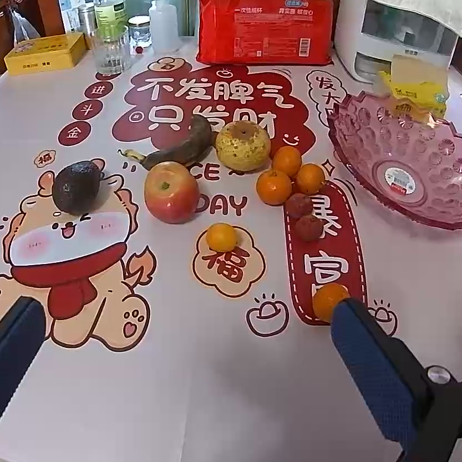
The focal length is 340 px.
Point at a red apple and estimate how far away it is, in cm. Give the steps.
Location: (169, 189)
Opposite edges: (171, 161), (171, 223)
Apparent size = 223 − 161 = 62 px
Actual size ≈ 7.1 cm
Depth = focal length × actual size / apparent size = 340 × 7.1 / 62 = 38.9 cm
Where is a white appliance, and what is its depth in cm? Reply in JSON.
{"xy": [403, 4], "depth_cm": 44.3}
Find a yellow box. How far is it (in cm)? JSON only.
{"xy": [55, 51], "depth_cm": 66.7}
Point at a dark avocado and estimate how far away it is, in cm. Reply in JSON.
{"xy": [76, 184], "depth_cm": 39.7}
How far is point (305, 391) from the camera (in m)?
0.277
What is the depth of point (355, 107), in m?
0.467
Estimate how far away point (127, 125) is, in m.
0.542
